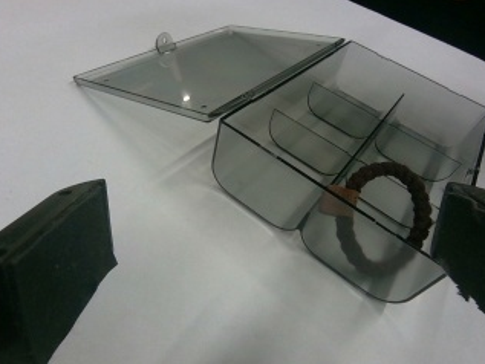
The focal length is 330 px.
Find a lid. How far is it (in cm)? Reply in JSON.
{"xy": [202, 74], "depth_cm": 27.6}
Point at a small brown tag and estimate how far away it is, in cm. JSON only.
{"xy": [334, 207], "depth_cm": 15.0}
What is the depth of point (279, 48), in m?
0.34
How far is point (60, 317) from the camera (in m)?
0.07
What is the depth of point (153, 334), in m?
0.14
